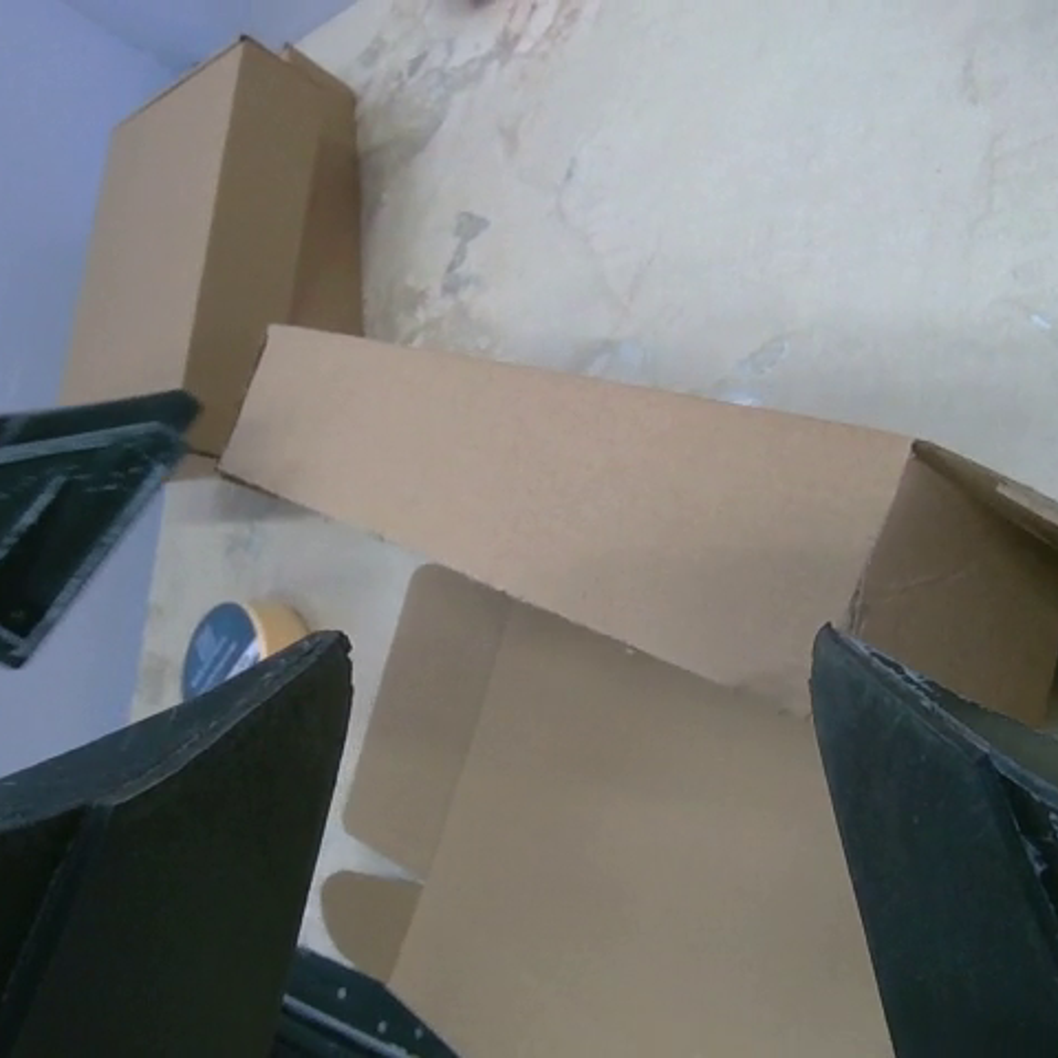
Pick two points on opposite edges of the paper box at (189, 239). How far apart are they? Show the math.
Actual size ≈ 19.4 cm
Edges: (95, 221), (360, 274)
Apparent size = √((360 − 95)² + (274 − 221)²) = 270 px
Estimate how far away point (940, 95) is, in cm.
37.0
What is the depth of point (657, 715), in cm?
40.0
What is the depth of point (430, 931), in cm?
46.3
